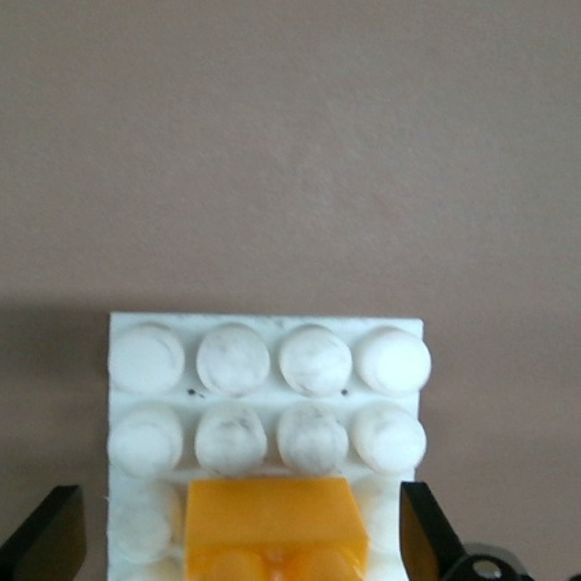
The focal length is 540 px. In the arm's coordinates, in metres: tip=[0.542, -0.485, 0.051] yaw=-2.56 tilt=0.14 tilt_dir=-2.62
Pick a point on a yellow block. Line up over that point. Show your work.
Yellow block: pixel (278, 551)
Going straight down, the gripper lands at: (237, 447)
Error right in the picture ≈ 0.012 m
Error up in the picture ≈ -0.022 m
Picture right, in the arm's axes = (cos(yaw), sin(yaw)) = (cos(-2.56), sin(-2.56)) = (-0.836, -0.549)
Picture up, in the arm's axes = (-sin(yaw), cos(yaw)) = (0.549, -0.836)
Move = error right × picture right + error up × picture up = 0.012 × (-0.836, -0.549) + (-0.022) × (0.549, -0.836) = (-0.022, 0.012) m
New position = tip + move = (0.542, -0.485) + (-0.022, 0.012) = (0.520, -0.473) m
Length of the move = √((-0.022)² + 0.012²) = 0.025 m
Lined up to begin with (within 0.02 m)? 0.025 ≥ 0.02, so no
